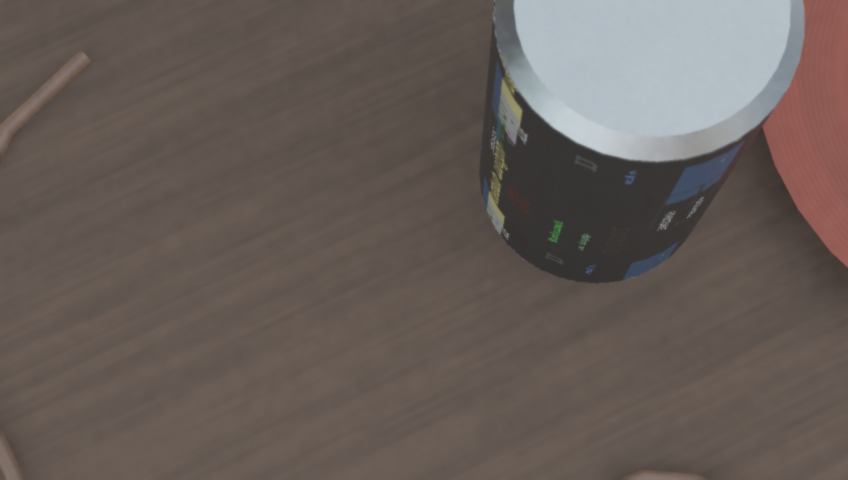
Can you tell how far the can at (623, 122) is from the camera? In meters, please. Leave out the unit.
0.288
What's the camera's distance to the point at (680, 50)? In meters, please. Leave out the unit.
0.292
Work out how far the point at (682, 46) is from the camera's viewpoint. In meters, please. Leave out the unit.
0.293
